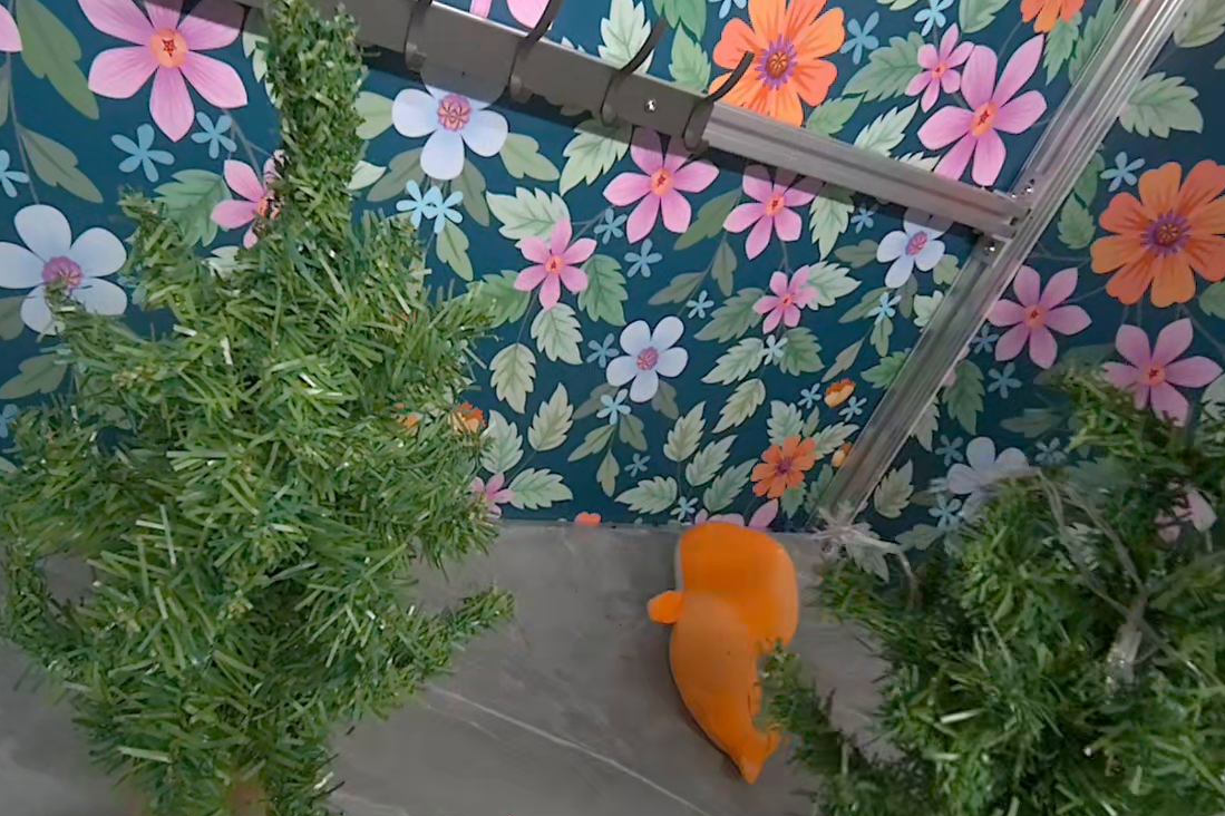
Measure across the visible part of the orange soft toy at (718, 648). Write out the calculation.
True span ≈ 18.0 cm
Opposite edges: (706, 733), (736, 526)
Span in the image = √((736 − 706)² + (733 − 526)²) = 209 px
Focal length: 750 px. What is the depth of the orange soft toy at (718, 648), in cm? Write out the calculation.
Depth = focal length × true span / span in the image = 750 × 18.0 / 209 = 64.6 cm
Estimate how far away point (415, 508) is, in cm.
30.4
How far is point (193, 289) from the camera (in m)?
0.279
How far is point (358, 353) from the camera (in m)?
0.282
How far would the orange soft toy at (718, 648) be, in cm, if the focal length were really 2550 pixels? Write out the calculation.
Depth = focal length × true span / span in the image = 2550 × 18.0 / 209 = 219.6 cm
